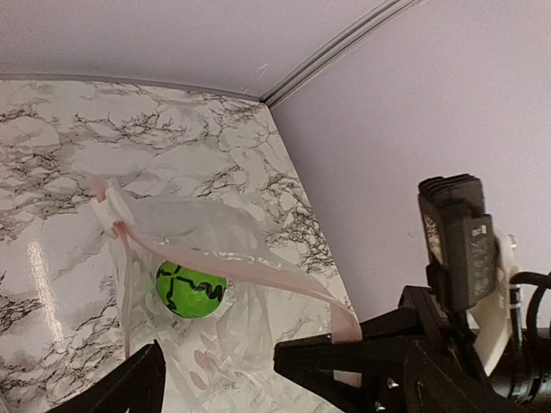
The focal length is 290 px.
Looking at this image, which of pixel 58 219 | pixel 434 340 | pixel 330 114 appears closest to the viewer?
pixel 434 340

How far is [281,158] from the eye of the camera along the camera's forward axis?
65.4 centimetres

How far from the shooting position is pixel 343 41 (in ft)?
1.865

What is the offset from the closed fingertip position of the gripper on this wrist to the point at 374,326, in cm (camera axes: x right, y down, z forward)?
(4.7, 0.6, 4.5)

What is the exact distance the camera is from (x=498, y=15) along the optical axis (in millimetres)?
369

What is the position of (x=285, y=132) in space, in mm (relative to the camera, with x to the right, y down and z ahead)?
(11, -206, 728)

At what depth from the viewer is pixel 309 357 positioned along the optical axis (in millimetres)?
132

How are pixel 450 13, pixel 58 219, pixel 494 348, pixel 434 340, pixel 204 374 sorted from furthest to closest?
pixel 450 13, pixel 204 374, pixel 58 219, pixel 434 340, pixel 494 348

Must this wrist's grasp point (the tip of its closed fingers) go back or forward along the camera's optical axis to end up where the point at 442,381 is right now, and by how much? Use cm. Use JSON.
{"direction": "back", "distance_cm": 2.8}

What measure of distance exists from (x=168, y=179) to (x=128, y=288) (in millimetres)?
178

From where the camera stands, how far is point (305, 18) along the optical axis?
1.567 ft

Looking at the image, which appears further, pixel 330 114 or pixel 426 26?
pixel 330 114

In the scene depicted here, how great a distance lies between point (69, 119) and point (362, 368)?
1.468ft

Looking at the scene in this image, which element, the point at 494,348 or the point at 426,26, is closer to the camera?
the point at 494,348

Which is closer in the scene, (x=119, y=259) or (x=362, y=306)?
(x=119, y=259)

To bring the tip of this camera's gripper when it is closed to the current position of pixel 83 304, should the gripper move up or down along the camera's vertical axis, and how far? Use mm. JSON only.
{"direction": "down", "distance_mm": 51}

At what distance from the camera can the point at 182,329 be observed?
1.129 ft

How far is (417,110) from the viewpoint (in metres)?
0.520

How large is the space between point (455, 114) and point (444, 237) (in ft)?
1.687

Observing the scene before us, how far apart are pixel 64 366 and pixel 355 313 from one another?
61.2cm

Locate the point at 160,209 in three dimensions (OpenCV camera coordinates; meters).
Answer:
(-0.171, -0.004, 0.390)

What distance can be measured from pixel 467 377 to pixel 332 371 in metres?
0.092

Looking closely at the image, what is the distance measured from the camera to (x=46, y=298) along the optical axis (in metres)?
0.237

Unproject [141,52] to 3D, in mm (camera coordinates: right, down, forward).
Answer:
(-234, -267, 399)

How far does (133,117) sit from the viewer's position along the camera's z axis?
409 millimetres

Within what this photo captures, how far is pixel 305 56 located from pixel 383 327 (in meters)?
0.630

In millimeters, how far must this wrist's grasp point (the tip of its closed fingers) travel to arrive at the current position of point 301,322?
435
